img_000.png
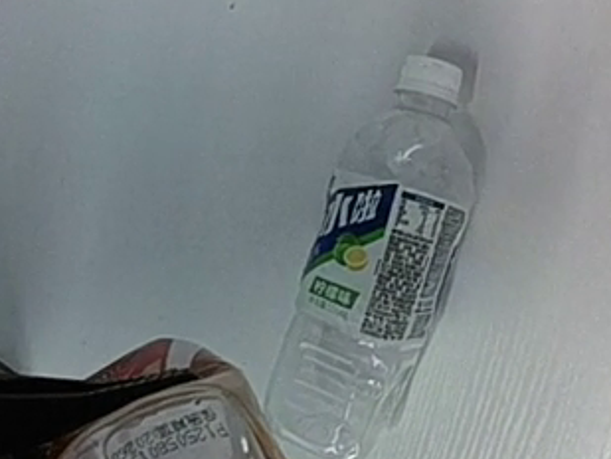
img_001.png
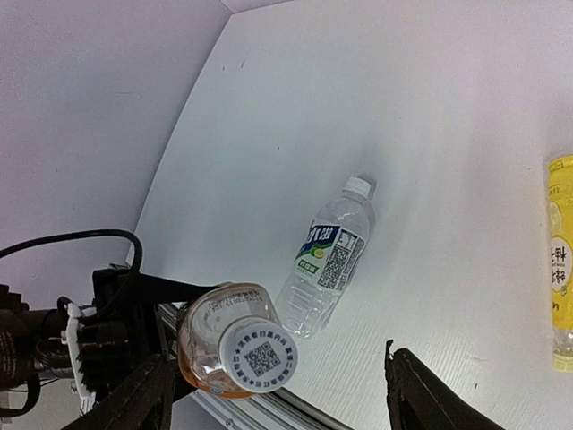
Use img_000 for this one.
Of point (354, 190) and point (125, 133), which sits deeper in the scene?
point (125, 133)
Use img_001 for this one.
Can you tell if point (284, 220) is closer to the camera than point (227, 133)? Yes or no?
yes
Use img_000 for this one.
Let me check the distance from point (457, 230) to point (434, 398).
94 mm
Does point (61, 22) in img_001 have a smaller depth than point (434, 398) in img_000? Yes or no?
no
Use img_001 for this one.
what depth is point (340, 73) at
463 mm
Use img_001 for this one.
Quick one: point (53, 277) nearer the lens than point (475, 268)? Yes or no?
no
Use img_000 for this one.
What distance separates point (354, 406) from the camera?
309 mm
